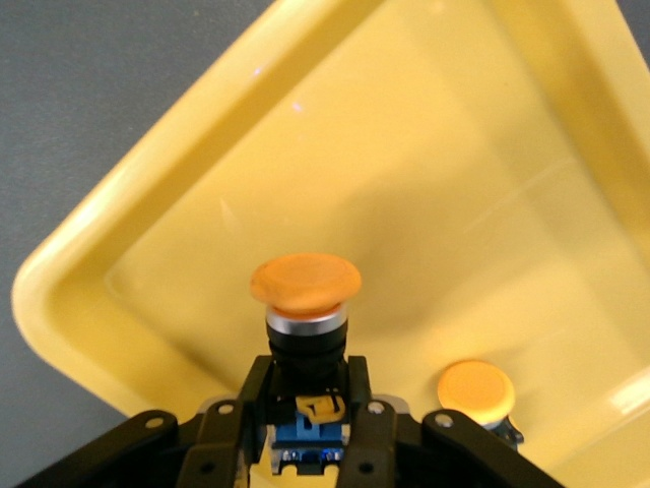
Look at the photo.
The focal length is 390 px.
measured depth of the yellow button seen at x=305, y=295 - 12.9 cm
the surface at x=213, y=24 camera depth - 16.0 cm
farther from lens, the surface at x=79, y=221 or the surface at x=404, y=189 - the surface at x=404, y=189
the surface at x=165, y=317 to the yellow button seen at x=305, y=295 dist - 10.8 cm
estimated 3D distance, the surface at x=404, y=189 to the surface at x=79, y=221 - 13.8 cm
